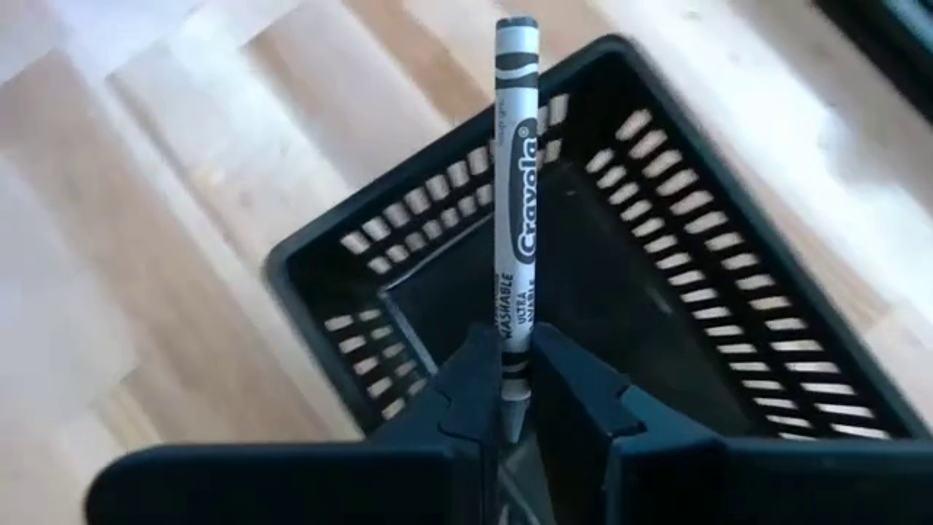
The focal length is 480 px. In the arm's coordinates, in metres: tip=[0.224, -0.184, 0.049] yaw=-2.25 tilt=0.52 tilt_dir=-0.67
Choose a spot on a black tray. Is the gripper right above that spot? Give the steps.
Black tray: pixel (678, 290)
Where the gripper would land: (505, 342)
Error right in the picture ≈ 0.058 m
Error up in the picture ≈ 0.017 m
Picture right, in the arm's axes = (cos(yaw), sin(yaw)) = (cos(-2.25), sin(-2.25)) = (-0.628, -0.778)
Picture up, in the arm's axes = (-sin(yaw), cos(yaw)) = (0.778, -0.628)
Move = error right · picture right + error up · picture up = 0.058 · (-0.628, -0.778) + 0.017 · (0.778, -0.628) = (-0.023, -0.056) m
Target = tip + move = (0.224, -0.184) + (-0.023, -0.056) = (0.201, -0.240) m
Distance to move = √((-0.023)² + (-0.056)²) = 0.061 m
Lined up (within 0.02 m)? 0.061 ≥ 0.02, so no
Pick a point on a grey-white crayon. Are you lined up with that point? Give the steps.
Grey-white crayon: pixel (522, 210)
Where the gripper would land: (505, 342)
Error right in the picture ≈ -0.002 m
Error up in the picture ≈ 0.023 m
Picture right, in the arm's axes = (cos(yaw), sin(yaw)) = (cos(-2.25), sin(-2.25)) = (-0.628, -0.778)
Picture up, in the arm's axes = (-sin(yaw), cos(yaw)) = (0.778, -0.628)
Move = error right · picture right + error up · picture up = -0.002 · (-0.628, -0.778) + 0.023 · (0.778, -0.628) = (0.019, -0.013) m
Target = tip + move = (0.224, -0.184) + (0.019, -0.013) = (0.243, -0.197) m
Distance to move = √(0.019² + (-0.013)²) = 0.023 m
Lined up (within 0.02 m)? 0.023 ≥ 0.02, so no
